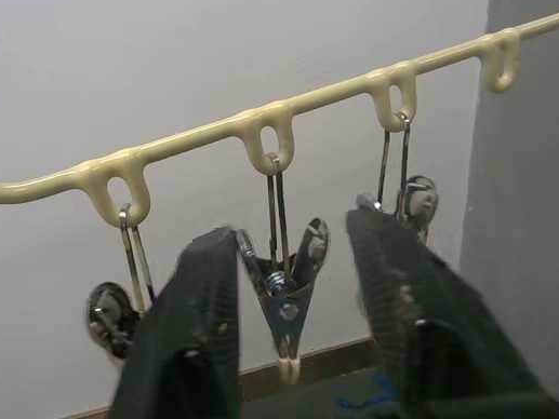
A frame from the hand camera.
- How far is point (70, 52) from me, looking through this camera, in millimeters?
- about 675 millimeters
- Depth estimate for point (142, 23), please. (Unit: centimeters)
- about 69.0 centimeters
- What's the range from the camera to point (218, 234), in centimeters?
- about 10.2 centimeters
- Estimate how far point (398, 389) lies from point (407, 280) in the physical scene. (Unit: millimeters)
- about 18 millimeters
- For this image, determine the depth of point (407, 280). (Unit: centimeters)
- about 7.5 centimeters
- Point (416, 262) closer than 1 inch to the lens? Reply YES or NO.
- NO
